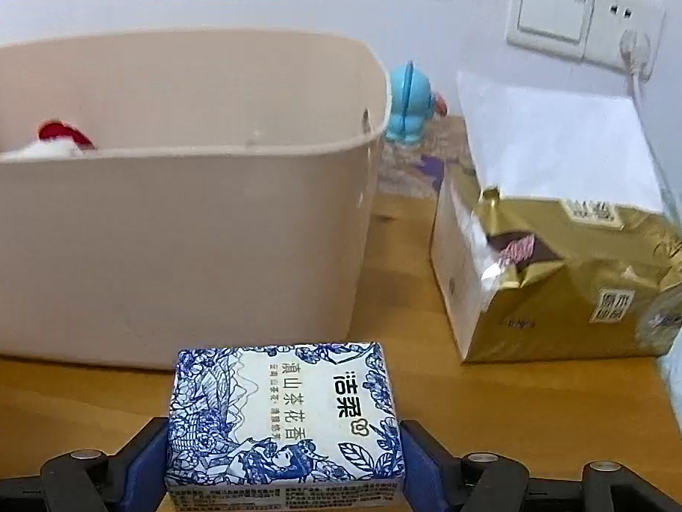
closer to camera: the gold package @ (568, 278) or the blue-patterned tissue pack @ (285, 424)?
the blue-patterned tissue pack
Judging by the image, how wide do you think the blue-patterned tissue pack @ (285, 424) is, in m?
It measures about 0.054 m.
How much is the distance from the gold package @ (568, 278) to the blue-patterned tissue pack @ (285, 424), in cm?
Estimated: 16.5 cm.
